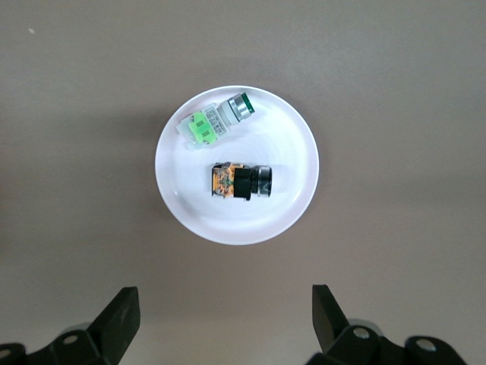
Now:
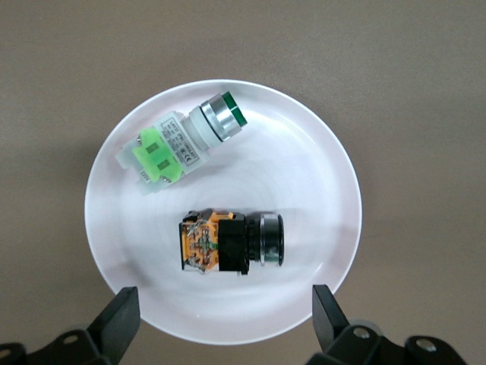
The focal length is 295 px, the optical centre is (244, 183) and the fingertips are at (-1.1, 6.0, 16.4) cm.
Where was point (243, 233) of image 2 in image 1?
[248, 176]
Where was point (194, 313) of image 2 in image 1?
[216, 224]
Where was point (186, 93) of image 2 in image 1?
[219, 91]
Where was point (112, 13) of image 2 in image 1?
[175, 39]
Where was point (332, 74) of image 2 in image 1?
[308, 83]
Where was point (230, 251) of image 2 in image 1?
[240, 186]
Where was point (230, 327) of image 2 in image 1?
[238, 233]
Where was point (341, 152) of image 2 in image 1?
[308, 133]
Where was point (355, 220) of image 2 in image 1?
[314, 174]
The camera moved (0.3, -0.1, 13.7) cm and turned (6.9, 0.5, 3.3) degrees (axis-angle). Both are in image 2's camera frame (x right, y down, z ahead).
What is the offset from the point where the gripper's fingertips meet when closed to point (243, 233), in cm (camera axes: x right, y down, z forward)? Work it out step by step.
In image 1: (248, 176)
Lens distortion: small
With the camera's turn undone = (248, 176) rotated by (-6.9, -0.5, -3.3) degrees = (246, 211)
Shift in y = 211 - 233 = -22 px
Pixels from centre = 211 - 183 = 28 px
Depth = (focal length * move down - pixels from centre * move ahead) / shift = (295 * (-0.1) - 28 * 13.7) / (-22) = (-29.5 - 383.6) / (-22) = -413.1 / (-22) = 18.8 cm
Right of the camera = (x - centre x) * depth / focal length = (243 - 244) * 18.8 / 295 = -0.1 cm
Down from the camera = (y - centre y) * depth / focal length = (233 - 183) * 18.8 / 295 = 3.2 cm
Offset = (right, down, depth) - fingertips = (-0.1, 3.2, 18.8) - (-1.1, 6.0, 16.4) = (1.0, -2.8, 2.4) cm
Between the fingers? no
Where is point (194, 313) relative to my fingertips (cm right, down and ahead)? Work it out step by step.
In image 1: (216, 224)
Lens distortion: small
With the camera's turn undone = (216, 224) rotated by (-6.9, -0.5, -3.3) degrees = (216, 263)
Shift in y = 263 - 313 = -50 px
Pixels from centre = 263 - 183 = 80 px
Depth = (focal length * move down - pixels from centre * move ahead) / shift = (295 * (-0.1) - 80 * 13.7) / (-50) = (-29.5 - 1096) / (-50) = -1125.5 / (-50) = 22.5 cm
Right of the camera = (x - centre x) * depth / focal length = (194 - 244) * 22.5 / 295 = -3.8 cm
Down from the camera = (y - centre y) * depth / focal length = (313 - 183) * 22.5 / 295 = 9.9 cm
Offset = (right, down, depth) - fingertips = (-3.8, 9.9, 22.5) - (-1.1, 6.0, 16.4) = (-2.7, 3.9, 6.1) cm
Between the fingers? no
